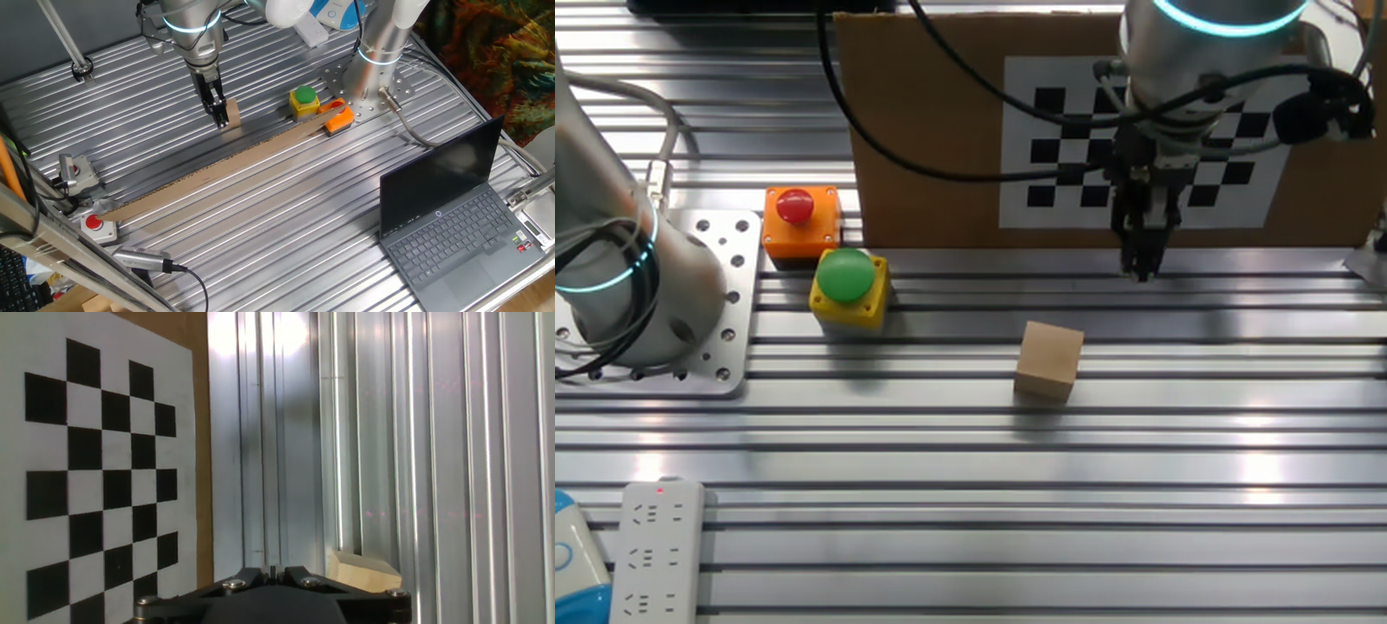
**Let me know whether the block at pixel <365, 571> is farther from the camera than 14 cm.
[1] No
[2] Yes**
[2]

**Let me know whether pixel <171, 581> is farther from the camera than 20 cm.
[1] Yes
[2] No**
[1]

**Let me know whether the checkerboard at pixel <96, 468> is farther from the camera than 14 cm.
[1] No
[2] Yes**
[2]

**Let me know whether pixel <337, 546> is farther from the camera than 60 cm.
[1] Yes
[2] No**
[2]

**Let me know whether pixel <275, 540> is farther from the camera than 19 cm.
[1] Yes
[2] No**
[1]

